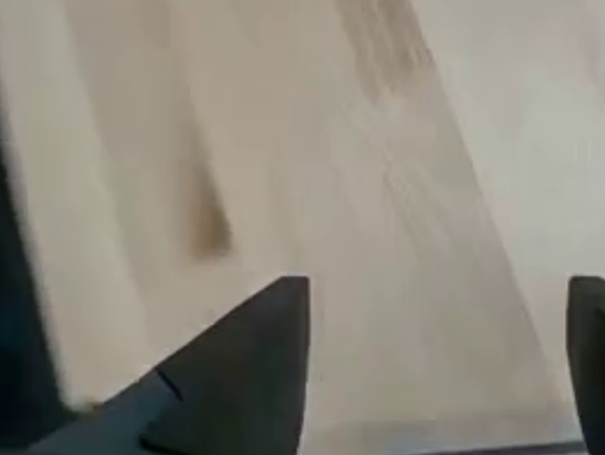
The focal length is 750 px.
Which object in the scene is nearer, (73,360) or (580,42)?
(580,42)

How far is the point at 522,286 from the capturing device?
23.9 centimetres

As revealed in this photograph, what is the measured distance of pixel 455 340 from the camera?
0.248 metres

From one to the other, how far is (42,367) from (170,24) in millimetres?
148

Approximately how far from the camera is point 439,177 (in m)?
0.253

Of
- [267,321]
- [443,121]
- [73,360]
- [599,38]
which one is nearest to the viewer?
[267,321]

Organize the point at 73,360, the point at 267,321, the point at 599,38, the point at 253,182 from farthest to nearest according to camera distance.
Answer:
the point at 73,360
the point at 253,182
the point at 599,38
the point at 267,321

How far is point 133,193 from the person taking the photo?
0.306 meters

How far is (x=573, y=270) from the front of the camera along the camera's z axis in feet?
0.763

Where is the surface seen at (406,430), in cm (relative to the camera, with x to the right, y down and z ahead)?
(3.5, 6.7, 25.3)

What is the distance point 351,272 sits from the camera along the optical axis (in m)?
0.265

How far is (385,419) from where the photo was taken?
0.843ft

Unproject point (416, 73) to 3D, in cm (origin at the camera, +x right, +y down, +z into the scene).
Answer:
(4.0, -5.4, 25.8)

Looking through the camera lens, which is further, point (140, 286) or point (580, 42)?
point (140, 286)

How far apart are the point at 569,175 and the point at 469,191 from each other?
3.3 cm

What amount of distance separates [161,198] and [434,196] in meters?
0.110

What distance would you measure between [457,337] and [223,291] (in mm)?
90

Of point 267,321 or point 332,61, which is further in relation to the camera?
point 332,61

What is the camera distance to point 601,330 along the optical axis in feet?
0.293

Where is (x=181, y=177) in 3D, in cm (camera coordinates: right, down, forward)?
(-4.6, -2.0, 29.7)

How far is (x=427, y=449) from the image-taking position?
0.250 m

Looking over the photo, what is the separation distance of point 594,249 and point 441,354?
0.060 meters

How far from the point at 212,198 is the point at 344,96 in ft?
0.211
